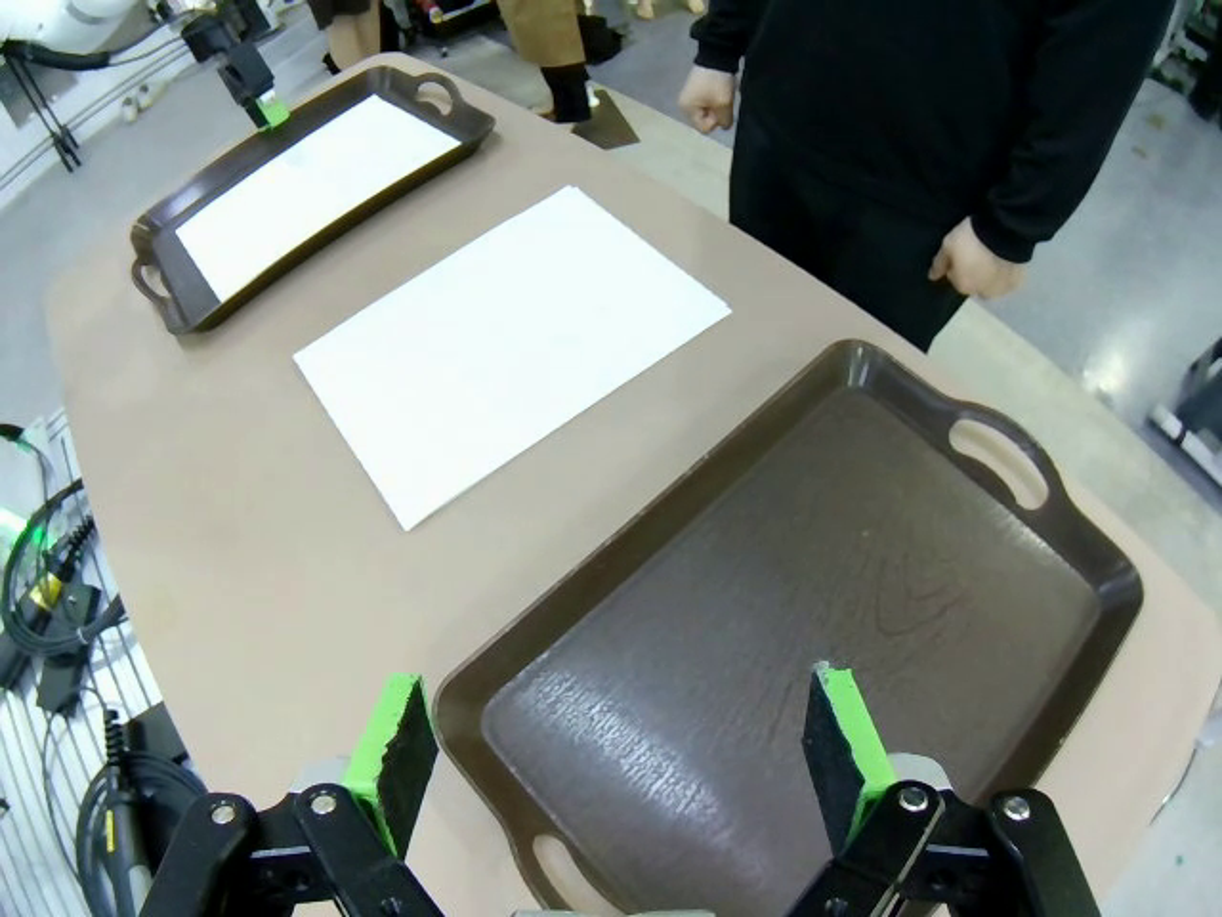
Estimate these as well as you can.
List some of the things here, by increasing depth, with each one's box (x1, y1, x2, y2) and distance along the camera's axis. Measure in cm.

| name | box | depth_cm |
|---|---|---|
| brown plastic tray | [435, 342, 1142, 917] | 37.9 |
| white paper sheet | [296, 187, 729, 529] | 51.9 |
| brown plastic tray | [132, 65, 495, 334] | 63.1 |
| white paper sheet | [178, 96, 458, 302] | 68.6 |

